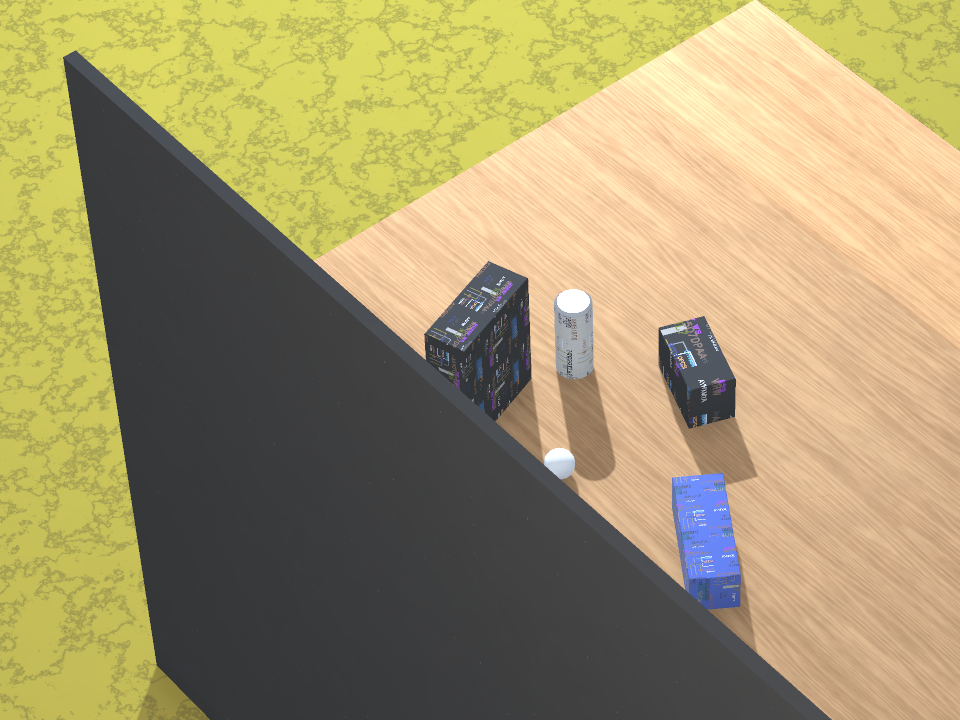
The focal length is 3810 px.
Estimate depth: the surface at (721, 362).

5.22 meters

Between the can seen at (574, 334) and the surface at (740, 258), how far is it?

0.35 meters

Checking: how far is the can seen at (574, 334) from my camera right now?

5.24 meters

